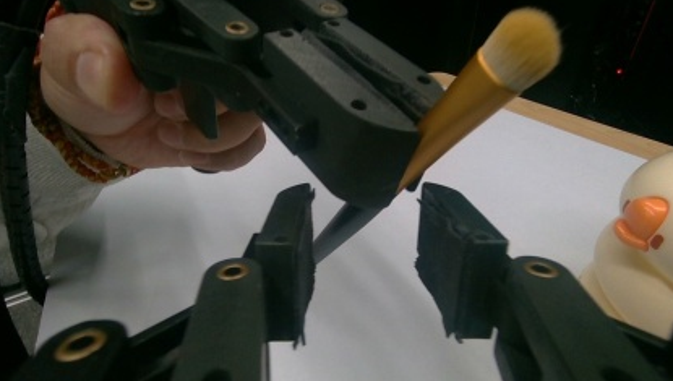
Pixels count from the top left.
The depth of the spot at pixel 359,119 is 7.1 cm.
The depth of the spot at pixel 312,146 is 8.3 cm.
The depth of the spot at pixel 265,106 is 8.5 cm.
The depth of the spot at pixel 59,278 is 25.0 cm.
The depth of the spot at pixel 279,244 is 6.8 cm.
